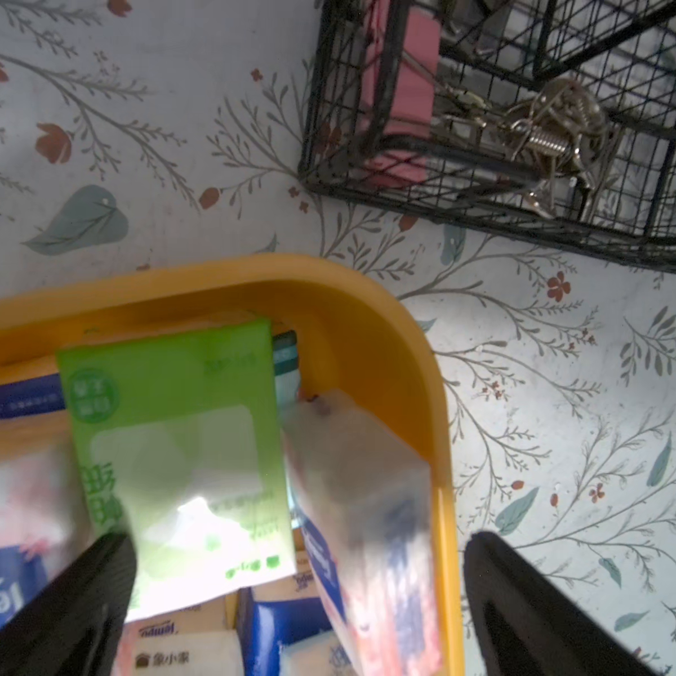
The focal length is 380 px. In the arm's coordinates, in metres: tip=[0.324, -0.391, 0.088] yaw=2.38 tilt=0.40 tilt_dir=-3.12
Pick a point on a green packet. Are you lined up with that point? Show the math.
Green packet: pixel (174, 445)
Where the gripper would land: (286, 536)
Offset right in the picture ~ -0.027 m
Offset up in the picture ~ 0.027 m
Picture right, in the arm's axes = (cos(yaw), sin(yaw)) = (cos(2.38), sin(2.38)) = (-0.724, 0.690)
Picture up, in the arm's axes = (-sin(yaw), cos(yaw)) = (-0.690, -0.724)
Move = offset right * picture right + offset up * picture up = -0.027 * (-0.724, 0.690) + 0.027 * (-0.690, -0.724) = (0.001, -0.038) m
New position = tip + move = (0.324, -0.391) + (0.001, -0.038) = (0.325, -0.429) m
Distance to move = sqrt(0.001**2 + (-0.038)**2) = 0.038 m
Lined up (within 0.02 m)? 0.038 >= 0.02, so no
